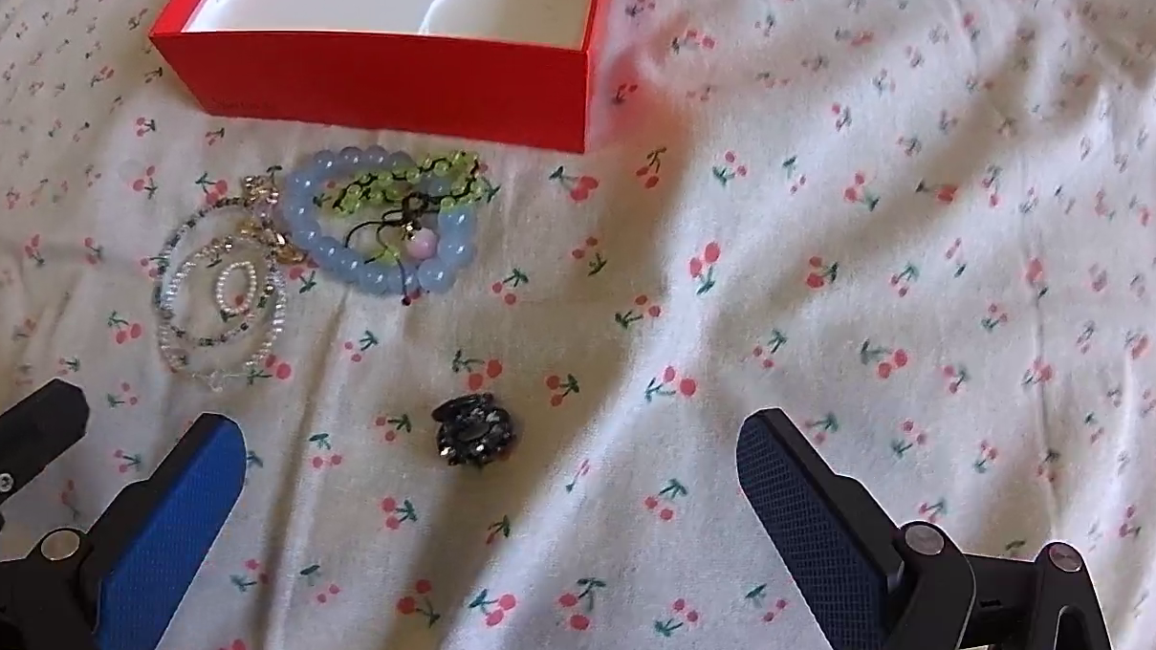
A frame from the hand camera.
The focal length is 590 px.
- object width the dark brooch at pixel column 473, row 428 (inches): 1.0
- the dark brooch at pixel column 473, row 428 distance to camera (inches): 6.8
